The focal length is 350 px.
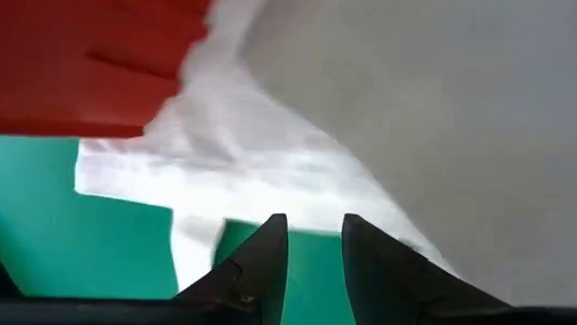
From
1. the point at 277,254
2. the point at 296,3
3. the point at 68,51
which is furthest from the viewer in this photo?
the point at 296,3

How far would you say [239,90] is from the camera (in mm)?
171

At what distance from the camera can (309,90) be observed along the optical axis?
160 millimetres

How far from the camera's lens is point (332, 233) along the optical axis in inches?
6.13

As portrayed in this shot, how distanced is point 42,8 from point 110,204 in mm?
125

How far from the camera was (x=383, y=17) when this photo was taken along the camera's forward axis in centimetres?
14.9

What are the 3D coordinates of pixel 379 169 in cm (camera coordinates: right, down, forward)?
(3.8, 0.3, 14.8)

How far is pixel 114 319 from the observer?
3.4cm

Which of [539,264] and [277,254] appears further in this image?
[539,264]

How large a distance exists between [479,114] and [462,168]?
0.021m

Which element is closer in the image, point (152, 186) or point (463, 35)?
point (463, 35)

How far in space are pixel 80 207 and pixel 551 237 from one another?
0.238m

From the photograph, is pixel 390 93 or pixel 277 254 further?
pixel 390 93

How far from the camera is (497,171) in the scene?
134mm

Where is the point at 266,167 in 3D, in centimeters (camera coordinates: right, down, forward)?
(-1.0, 0.2, 16.5)

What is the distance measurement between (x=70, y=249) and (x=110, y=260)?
0.035 m

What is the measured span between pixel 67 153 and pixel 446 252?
0.723 ft

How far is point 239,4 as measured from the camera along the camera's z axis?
0.172m

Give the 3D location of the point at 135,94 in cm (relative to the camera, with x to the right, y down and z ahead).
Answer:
(-7.3, -3.2, 16.4)

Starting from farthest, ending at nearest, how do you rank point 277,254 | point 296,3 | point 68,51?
point 296,3 → point 68,51 → point 277,254

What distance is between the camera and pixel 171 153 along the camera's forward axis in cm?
18.4

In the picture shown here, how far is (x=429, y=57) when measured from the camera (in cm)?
14.2

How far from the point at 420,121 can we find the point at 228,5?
108 mm
